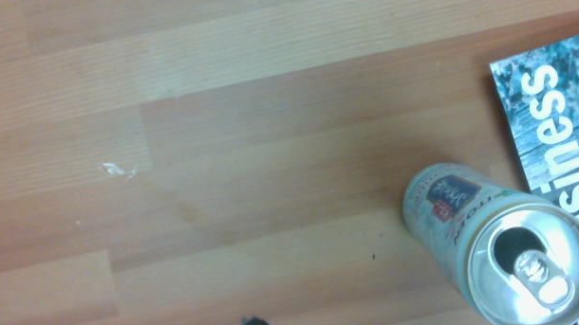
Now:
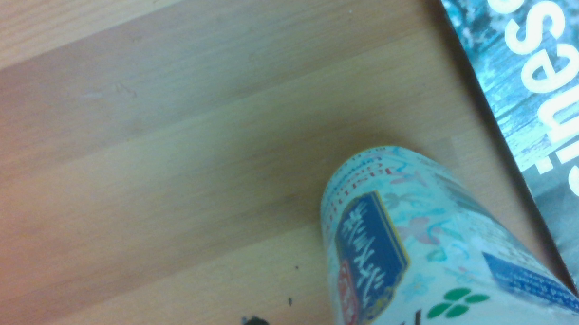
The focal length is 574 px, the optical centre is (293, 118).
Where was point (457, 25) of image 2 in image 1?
[502, 96]
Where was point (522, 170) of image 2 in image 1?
[532, 189]
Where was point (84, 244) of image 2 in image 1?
[253, 198]
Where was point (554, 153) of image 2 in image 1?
[552, 181]
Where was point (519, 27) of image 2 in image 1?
[538, 103]
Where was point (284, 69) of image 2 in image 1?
[393, 108]
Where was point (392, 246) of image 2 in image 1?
[472, 187]
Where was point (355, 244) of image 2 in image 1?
[445, 192]
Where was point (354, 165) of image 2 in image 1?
[432, 168]
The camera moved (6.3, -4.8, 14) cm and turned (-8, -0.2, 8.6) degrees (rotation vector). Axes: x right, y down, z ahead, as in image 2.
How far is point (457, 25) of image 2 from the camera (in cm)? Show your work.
Match in image 1: (502, 96)
Lens distortion: small
Corrected for the turn = (502, 96) rotated by (8, 0.2, -8.6) degrees = (496, -17)
Shift in y = -17 − 25 = -42 px
Pixels from centre = -17 − 118 = -135 px
Depth = (focal length × move down − pixels from centre × move ahead) / shift = (574 × (-4.8) − (-135) × 14) / (-42) = (-2755.2 − (-1890)) / (-42) = -865.2 / (-42) = 20.6 cm
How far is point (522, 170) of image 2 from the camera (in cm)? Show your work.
Match in image 1: (532, 189)
Lens distortion: small
Corrected for the turn = (532, 189) rotated by (8, 0.2, -8.6) degrees = (536, 72)
Shift in y = 72 − 170 = -98 px
Pixels from centre = 72 − 118 = -46 px
Depth = (focal length × move down − pixels from centre × move ahead) / shift = (574 × (-4.8) − (-46) × 14) / (-98) = (-2755.2 − (-644)) / (-98) = -2111.2 / (-98) = 21.5 cm
